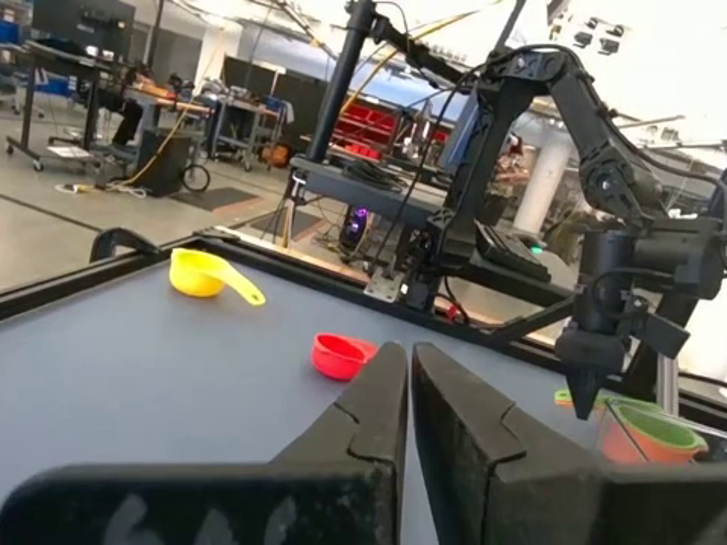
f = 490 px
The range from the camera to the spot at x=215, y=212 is 464.5 cm.
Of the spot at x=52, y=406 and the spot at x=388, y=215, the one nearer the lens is the spot at x=52, y=406.
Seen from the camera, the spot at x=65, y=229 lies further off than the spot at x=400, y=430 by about 307.9 cm.
